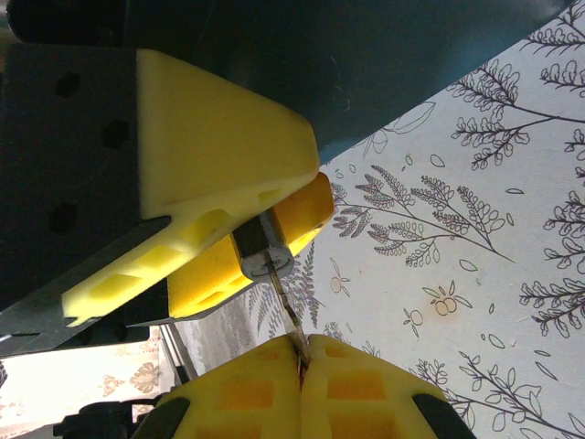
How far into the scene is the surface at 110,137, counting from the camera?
roughly 6.7 cm

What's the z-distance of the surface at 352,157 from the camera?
roughly 16.6 cm

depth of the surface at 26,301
roughly 6.1 cm

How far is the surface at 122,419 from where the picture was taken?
roughly 41.1 cm

